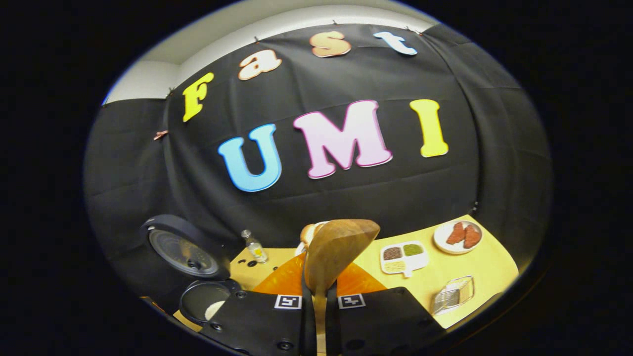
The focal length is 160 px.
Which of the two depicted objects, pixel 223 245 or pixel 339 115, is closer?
pixel 339 115

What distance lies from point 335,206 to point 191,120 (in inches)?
37.09

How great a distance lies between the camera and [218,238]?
75.1cm

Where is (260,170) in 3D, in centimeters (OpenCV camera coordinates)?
(-26.0, -6.0, 69.0)

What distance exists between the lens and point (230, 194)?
71.9 centimetres

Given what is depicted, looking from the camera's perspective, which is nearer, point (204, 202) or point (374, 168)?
point (374, 168)

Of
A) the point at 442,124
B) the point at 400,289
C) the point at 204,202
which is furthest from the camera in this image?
the point at 204,202

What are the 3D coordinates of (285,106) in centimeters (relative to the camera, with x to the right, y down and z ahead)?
(-14.2, -38.1, 61.8)

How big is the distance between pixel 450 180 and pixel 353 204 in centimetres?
53.4

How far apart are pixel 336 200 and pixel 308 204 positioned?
12.4cm

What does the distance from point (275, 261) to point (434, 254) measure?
0.637m

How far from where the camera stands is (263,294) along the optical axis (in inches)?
2.42

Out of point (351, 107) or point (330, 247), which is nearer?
point (330, 247)

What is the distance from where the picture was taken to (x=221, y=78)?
0.577m

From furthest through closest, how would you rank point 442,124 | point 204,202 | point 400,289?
point 204,202 → point 442,124 → point 400,289

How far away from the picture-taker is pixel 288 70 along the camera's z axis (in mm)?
577

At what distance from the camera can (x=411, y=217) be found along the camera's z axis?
25.50 inches

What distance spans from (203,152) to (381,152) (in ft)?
2.845

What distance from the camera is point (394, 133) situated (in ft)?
1.930

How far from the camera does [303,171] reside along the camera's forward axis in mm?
668

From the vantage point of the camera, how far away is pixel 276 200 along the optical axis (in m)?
0.709

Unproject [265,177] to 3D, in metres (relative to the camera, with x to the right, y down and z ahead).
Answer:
(-0.235, -0.024, 0.692)

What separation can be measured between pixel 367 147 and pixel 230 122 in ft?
2.162
